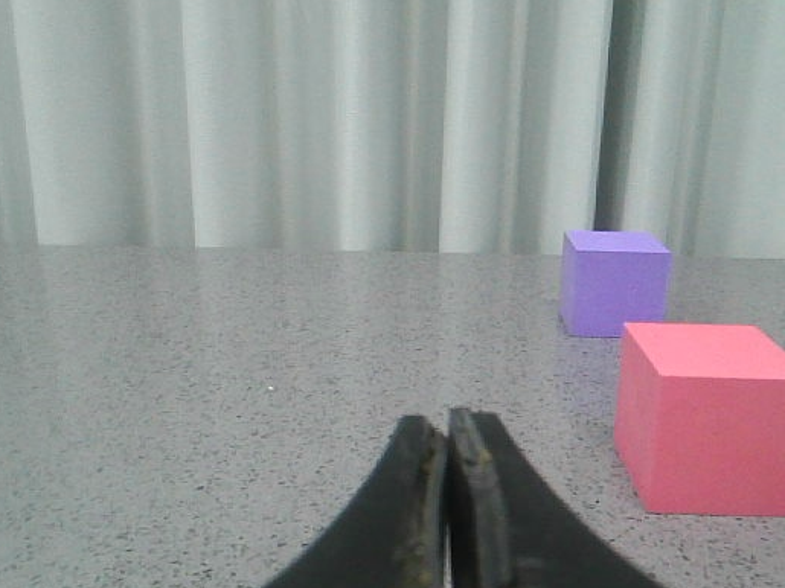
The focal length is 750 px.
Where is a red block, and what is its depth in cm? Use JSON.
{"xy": [715, 402], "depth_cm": 28.5}
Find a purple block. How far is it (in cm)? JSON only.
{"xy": [615, 270], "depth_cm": 47.9}
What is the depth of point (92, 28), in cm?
65.1
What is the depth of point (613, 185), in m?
0.715
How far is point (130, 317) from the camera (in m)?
0.506
